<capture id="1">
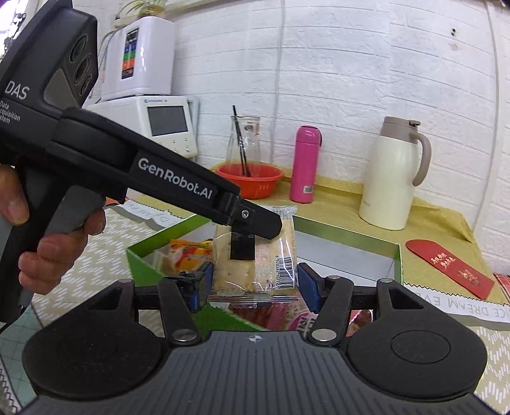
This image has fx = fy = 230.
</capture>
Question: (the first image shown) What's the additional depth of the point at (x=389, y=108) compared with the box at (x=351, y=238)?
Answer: 20.7 centimeters.

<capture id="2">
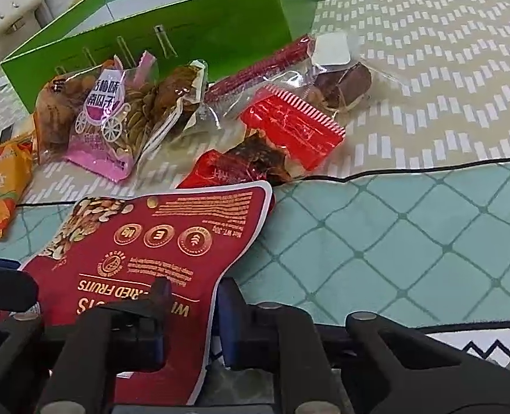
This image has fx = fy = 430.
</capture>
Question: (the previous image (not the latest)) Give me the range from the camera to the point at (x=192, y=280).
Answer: 9.8 centimeters.

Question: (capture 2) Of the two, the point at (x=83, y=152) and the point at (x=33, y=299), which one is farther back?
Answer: The point at (x=83, y=152).

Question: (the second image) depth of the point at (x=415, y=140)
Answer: 20.8 centimeters.

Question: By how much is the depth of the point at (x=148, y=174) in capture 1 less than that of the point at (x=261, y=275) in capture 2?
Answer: 9.9 centimeters.

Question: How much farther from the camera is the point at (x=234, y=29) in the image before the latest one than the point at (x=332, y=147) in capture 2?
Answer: 42.9 centimeters.

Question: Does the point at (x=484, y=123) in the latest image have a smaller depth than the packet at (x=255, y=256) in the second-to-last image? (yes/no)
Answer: No.

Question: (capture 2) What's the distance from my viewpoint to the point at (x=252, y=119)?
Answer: 22.7 centimeters.

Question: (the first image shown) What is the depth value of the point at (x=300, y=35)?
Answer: 55.7 centimeters.

